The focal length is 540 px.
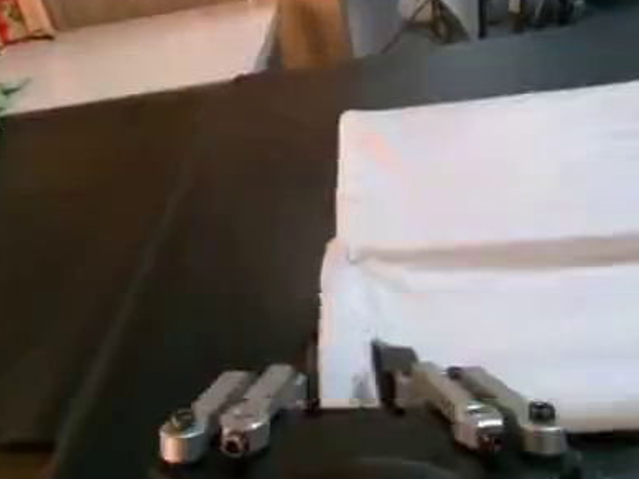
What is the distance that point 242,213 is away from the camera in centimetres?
40.2

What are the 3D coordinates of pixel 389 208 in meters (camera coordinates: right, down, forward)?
(0.044, -0.020, 0.340)

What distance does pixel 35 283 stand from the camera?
371 mm

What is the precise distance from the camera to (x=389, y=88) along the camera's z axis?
0.56 metres

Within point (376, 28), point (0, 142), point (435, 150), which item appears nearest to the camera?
point (435, 150)

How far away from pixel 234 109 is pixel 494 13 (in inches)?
128.45

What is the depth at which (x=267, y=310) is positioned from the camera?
308 millimetres

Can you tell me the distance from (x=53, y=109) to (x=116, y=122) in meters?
0.15

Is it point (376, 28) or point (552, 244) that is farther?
point (376, 28)

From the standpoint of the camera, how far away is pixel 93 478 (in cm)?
23.5

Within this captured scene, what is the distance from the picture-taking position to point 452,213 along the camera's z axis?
32.2 centimetres

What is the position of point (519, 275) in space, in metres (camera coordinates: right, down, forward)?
(0.101, 0.018, 0.273)

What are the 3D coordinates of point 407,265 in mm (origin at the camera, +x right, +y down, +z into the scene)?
(47, 14, 290)

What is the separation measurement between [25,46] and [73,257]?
3.050 feet

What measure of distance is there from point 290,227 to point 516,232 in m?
0.15

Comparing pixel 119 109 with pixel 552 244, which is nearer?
pixel 552 244

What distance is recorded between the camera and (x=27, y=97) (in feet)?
2.54

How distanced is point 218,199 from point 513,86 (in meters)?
0.30

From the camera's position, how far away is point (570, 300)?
0.25m

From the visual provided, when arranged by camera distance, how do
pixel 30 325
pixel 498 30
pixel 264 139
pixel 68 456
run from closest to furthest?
pixel 68 456
pixel 30 325
pixel 264 139
pixel 498 30

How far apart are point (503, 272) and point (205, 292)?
0.564 ft

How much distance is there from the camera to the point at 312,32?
1.14 meters

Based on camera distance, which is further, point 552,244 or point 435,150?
point 435,150
